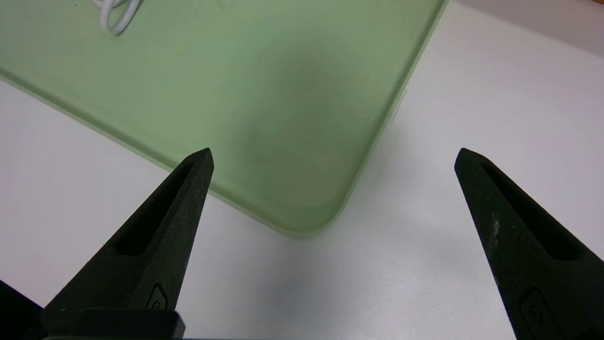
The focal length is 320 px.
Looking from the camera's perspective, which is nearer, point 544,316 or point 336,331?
point 544,316

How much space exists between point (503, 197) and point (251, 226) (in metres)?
0.186

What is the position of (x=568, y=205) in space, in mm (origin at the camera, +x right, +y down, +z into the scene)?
(191, 26, 223)

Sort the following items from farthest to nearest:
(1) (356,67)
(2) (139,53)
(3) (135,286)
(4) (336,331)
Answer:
(2) (139,53) > (1) (356,67) > (4) (336,331) > (3) (135,286)

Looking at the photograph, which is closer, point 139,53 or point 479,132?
point 479,132

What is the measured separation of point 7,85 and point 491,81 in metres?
0.405

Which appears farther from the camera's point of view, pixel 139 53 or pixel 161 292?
pixel 139 53

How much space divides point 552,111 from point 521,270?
0.217 metres

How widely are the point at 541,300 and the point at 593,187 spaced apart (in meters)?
0.221

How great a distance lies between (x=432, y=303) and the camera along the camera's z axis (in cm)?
22.3

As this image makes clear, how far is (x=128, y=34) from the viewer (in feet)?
0.901

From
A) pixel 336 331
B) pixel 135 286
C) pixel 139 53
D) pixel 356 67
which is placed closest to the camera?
pixel 135 286

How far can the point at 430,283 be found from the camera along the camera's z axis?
0.737ft

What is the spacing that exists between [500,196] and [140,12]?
0.308 m

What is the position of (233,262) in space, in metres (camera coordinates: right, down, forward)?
(-0.052, 0.070, 0.240)

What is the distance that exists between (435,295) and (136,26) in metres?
0.323

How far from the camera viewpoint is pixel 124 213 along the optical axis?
25.4 cm

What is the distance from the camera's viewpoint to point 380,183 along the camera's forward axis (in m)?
0.238

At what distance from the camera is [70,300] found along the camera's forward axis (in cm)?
6.0

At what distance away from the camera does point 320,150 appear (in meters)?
0.245

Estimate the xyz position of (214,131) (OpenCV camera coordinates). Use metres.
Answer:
(-0.070, -0.030, 0.255)

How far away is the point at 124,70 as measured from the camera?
10.63 inches

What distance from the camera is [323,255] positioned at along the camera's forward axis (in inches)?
9.23
